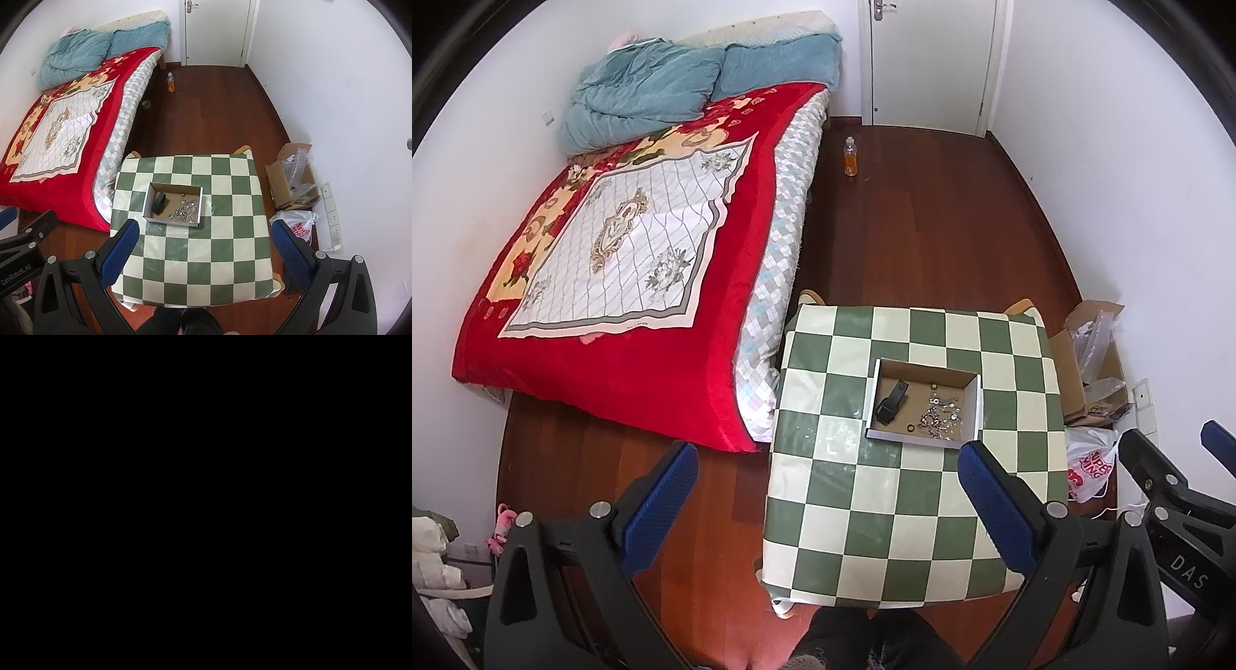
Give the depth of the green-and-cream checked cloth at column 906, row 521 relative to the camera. 463 mm
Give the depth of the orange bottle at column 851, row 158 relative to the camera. 1465 mm
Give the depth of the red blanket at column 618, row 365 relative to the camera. 571 mm
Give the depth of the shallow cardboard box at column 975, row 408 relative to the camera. 478 mm
